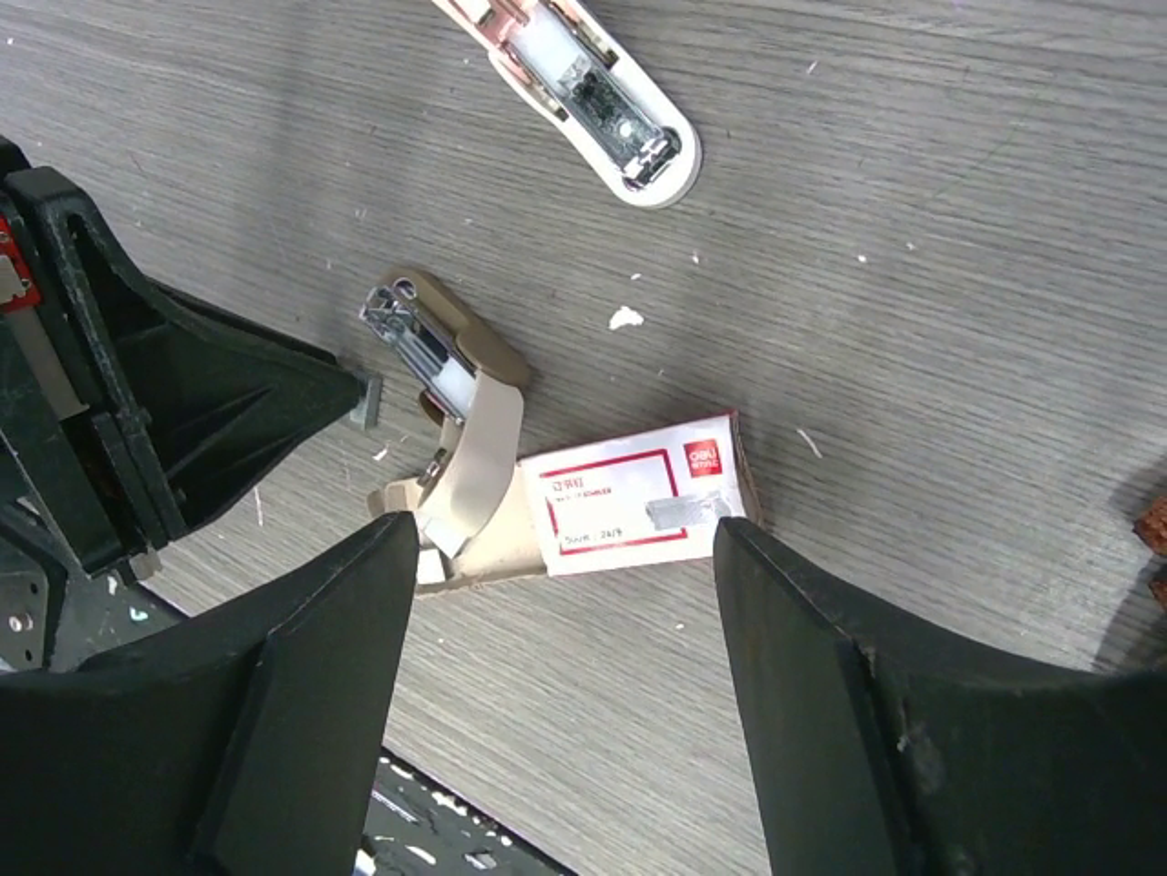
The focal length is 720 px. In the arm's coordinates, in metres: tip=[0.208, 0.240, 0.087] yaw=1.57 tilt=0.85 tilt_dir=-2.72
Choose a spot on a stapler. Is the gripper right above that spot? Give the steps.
Stapler: at (549, 50)
Where the gripper would land: (659, 485)
Offset right in the image ~ -0.029 m
Offset up in the image ~ 0.120 m
Image right, in the arm's axes = (cos(yaw), sin(yaw)) = (cos(1.57), sin(1.57)) = (0.001, 1.000)
Image up, in the arm's axes = (-sin(yaw), cos(yaw)) = (-1.000, 0.001)
Move = offset right * image right + offset up * image up = -0.029 * (0.001, 1.000) + 0.120 * (-1.000, 0.001) = (-0.120, -0.029) m
Target = tip + move = (0.208, 0.240) + (-0.120, -0.029) = (0.088, 0.211) m
Distance to move = sqrt((-0.120)**2 + (-0.029)**2) = 0.123 m
Lined up (within 0.02 m)? 0.123 >= 0.02, so no
